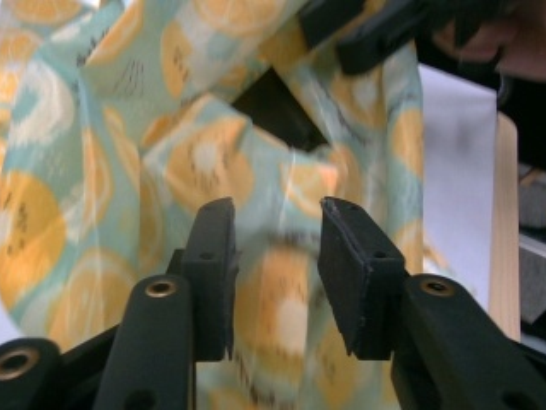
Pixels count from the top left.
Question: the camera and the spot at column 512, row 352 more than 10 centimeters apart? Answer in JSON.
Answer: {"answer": false}

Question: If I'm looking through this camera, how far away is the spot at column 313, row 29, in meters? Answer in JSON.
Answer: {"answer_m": 0.190}

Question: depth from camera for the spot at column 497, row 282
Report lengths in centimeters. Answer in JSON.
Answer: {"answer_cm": 24.9}

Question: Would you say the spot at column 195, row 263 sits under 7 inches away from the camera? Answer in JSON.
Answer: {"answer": true}

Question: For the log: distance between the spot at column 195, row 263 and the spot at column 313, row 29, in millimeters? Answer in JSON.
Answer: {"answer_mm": 159}

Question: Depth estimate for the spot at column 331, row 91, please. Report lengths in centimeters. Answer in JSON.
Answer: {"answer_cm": 20.0}

